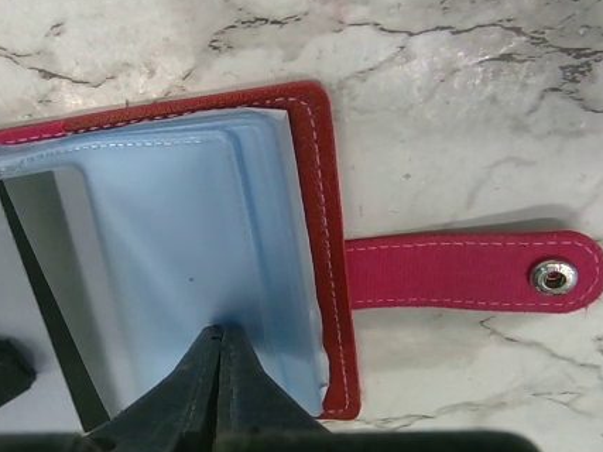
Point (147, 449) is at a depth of 2.6 inches.
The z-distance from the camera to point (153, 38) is 4.4 inches.
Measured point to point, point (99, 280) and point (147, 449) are 3.0 inches apart.
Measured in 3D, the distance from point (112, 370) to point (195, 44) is 3.6 inches.
